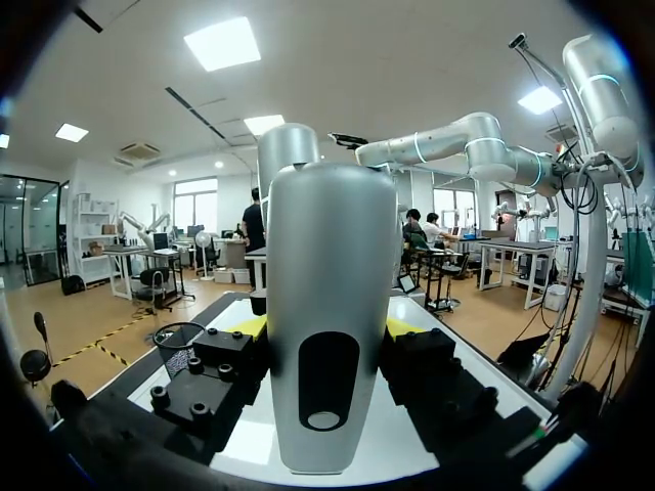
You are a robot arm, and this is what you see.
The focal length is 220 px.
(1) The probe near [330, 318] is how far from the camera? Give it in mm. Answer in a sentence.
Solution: From the viewpoint of this photo, the probe near [330, 318] is 74 mm away.
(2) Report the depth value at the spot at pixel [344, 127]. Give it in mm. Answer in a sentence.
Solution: The estimated depth of the spot at pixel [344, 127] from the camera is 3274 mm.
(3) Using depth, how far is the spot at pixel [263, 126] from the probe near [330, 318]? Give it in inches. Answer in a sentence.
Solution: The estimated distance from the probe near [330, 318] to the spot at pixel [263, 126] is 140.8 in.
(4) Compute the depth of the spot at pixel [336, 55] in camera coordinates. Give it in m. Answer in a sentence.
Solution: The spot at pixel [336, 55] lies at roughly 1.512 m from the camera.
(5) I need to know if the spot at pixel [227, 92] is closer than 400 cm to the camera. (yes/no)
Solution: Yes
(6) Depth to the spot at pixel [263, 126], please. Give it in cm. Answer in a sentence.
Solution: The spot at pixel [263, 126] is at a depth of 299.1 cm.
